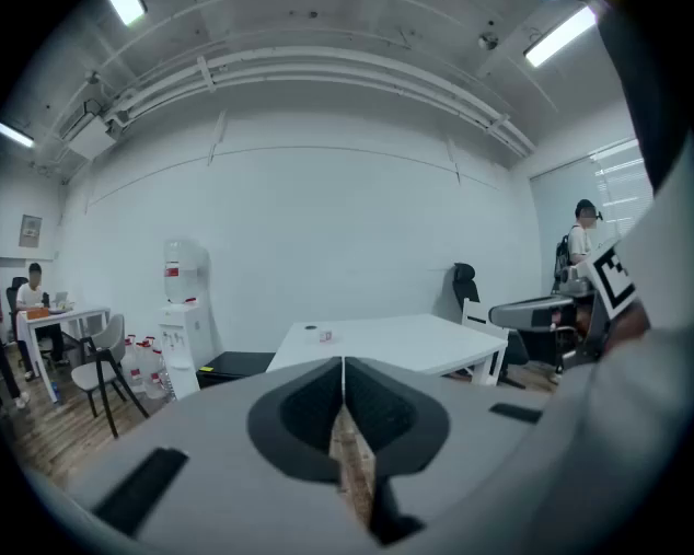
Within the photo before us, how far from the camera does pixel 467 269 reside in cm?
134.2

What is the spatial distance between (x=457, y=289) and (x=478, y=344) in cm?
82.1

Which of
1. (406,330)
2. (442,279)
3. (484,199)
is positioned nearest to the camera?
(406,330)

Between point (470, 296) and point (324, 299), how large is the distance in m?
1.324

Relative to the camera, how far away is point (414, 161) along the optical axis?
4.413 ft

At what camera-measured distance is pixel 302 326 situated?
2.855ft

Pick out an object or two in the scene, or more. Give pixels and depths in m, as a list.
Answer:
- container (323,336): 0.620 m

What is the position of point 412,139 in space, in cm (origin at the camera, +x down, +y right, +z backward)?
(-141.8, 67.2, -134.7)

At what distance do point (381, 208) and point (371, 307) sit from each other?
801 millimetres

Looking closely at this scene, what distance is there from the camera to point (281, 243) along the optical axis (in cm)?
114.0

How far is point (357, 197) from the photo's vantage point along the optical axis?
1.242 m

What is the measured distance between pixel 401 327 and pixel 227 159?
71.17 inches

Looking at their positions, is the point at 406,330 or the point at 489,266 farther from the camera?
the point at 489,266

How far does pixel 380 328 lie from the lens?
81.6 centimetres

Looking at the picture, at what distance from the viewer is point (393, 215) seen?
4.269 ft

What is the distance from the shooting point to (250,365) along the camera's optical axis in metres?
0.878

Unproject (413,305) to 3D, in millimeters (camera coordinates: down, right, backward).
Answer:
(243, 564, -1345)

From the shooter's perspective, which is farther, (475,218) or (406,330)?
(475,218)
